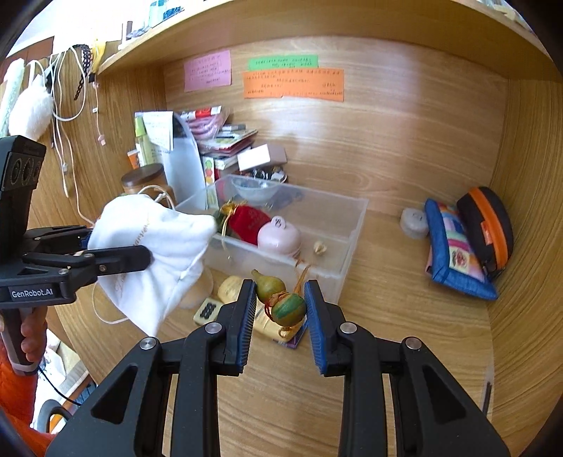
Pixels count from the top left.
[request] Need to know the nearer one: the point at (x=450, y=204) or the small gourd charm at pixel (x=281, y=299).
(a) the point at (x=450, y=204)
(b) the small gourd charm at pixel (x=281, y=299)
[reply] b
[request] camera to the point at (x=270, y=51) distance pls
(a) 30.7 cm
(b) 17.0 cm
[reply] a
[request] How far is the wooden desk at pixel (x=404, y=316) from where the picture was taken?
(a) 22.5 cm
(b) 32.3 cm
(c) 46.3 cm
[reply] a
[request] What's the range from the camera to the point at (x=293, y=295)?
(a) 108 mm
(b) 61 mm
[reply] a
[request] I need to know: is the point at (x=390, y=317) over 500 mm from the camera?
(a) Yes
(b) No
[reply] b
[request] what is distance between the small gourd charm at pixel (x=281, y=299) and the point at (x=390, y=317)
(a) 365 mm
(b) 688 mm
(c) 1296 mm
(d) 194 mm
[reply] d
